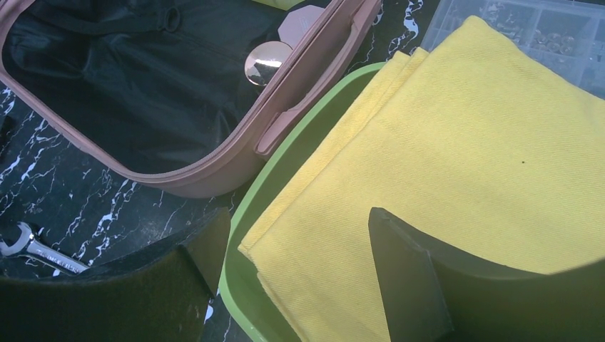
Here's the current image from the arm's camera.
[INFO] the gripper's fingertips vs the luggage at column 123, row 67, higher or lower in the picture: lower
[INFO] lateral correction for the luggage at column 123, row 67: 261 mm to the left
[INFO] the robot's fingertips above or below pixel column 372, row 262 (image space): above
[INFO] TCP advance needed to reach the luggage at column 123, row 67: 336 mm
